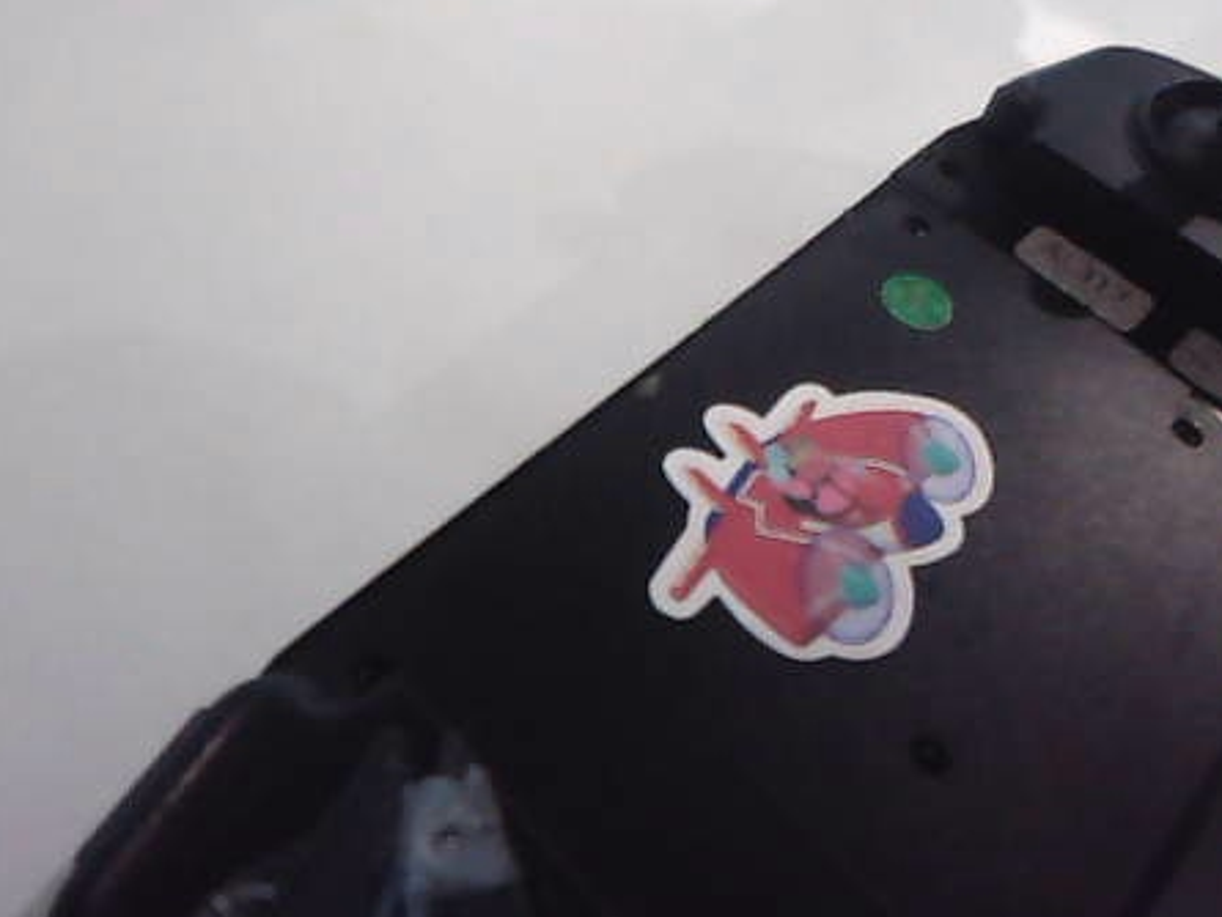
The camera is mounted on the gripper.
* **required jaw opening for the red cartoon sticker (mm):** 34
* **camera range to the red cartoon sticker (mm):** 149
